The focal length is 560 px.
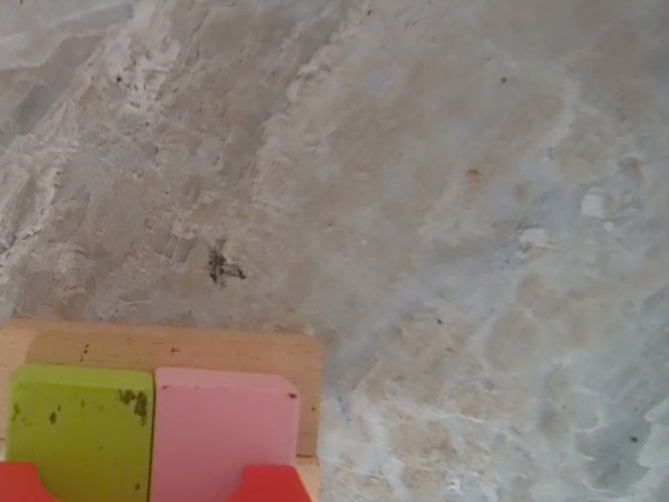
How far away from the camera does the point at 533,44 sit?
0.162 meters

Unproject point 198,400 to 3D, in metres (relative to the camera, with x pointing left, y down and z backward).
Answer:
(0.027, 0.028, -0.109)

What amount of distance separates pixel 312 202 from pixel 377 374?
4.4cm

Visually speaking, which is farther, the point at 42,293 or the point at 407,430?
the point at 407,430

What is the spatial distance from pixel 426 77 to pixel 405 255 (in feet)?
0.133

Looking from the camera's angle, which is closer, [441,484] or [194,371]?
[194,371]

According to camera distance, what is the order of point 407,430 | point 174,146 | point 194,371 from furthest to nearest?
point 407,430 > point 174,146 > point 194,371

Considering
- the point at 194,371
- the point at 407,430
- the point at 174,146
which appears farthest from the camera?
the point at 407,430

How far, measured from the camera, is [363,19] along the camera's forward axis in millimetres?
149

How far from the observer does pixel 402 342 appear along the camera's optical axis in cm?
15.4

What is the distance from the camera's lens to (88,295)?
12.8 centimetres

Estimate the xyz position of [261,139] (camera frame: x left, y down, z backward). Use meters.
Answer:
(0.019, -0.025, -0.142)

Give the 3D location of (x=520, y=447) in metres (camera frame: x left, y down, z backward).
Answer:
(-0.044, 0.047, -0.165)

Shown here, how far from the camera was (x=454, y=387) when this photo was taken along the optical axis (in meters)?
0.159

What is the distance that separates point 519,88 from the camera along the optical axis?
162 millimetres

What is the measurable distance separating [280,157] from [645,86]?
8.9cm

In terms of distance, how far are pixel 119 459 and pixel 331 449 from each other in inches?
2.41

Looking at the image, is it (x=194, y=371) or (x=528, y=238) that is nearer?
(x=194, y=371)

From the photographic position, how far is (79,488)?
10.2 cm

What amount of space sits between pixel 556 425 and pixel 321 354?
0.068m

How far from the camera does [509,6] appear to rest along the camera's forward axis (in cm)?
16.0

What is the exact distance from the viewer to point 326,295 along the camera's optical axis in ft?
0.484
